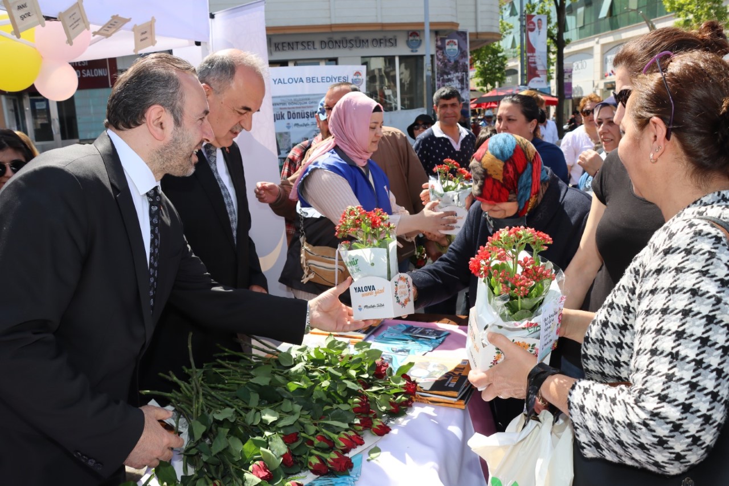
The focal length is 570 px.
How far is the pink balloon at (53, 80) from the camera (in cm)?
398.6
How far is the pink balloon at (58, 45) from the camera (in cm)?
377.0
